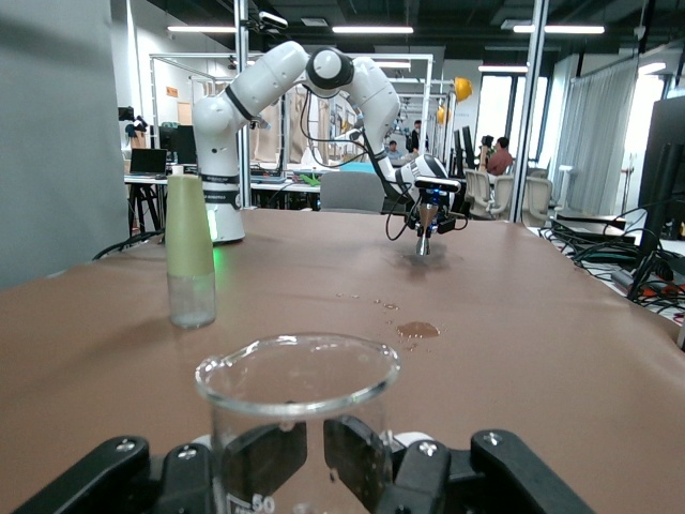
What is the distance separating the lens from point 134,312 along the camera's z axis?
27.62 inches

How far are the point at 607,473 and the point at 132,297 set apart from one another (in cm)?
75.8

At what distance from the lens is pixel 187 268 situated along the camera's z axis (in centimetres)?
62.7

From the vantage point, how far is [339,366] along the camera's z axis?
0.142 metres

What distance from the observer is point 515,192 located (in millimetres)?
1680

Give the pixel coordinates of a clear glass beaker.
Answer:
(295, 424)

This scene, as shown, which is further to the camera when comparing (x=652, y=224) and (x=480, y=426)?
(x=652, y=224)

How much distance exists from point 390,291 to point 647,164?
96.4 cm

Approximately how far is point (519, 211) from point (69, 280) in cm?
155.7

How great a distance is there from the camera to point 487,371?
1.842ft

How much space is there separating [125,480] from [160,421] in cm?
38.8

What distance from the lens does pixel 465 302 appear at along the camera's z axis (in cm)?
80.6

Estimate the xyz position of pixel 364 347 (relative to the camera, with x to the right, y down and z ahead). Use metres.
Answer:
(0.007, 0.031, 0.145)

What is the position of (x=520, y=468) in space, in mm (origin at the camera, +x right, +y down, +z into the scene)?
(39, 47, 92)

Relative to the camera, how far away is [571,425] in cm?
45.3

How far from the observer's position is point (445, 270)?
39.88 inches

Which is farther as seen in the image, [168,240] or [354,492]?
[168,240]
